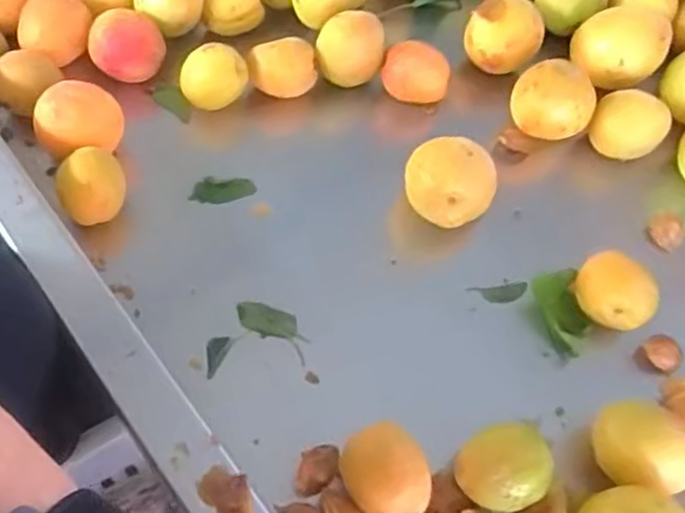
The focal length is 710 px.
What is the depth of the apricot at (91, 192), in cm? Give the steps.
Endpoints: (91, 146), (91, 228)
Physical size: about 4.6 cm
Apparent size = 228 - 146 = 82 px
Depth = focal length * physical size / apparent size = 710 * 4.6 / 82 = 39.8 cm
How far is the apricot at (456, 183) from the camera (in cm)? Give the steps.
Endpoints: (403, 183), (498, 183)
Physical size: about 5.4 cm
Apparent size = 498 - 403 = 95 px
Depth = focal length * physical size / apparent size = 710 * 5.4 / 95 = 40.4 cm
